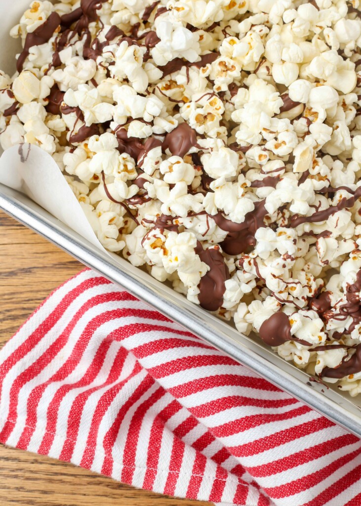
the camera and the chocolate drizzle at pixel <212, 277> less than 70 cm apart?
Yes
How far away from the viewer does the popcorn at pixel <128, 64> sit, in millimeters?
466 mm or so.
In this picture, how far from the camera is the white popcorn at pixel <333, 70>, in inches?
Looks like 18.5 in.
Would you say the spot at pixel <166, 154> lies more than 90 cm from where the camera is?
No
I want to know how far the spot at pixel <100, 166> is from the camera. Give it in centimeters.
The spot at pixel <100, 166> sits about 46.8 cm away.
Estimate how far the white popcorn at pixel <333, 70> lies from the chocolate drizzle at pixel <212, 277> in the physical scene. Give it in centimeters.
I get 14.5 cm.
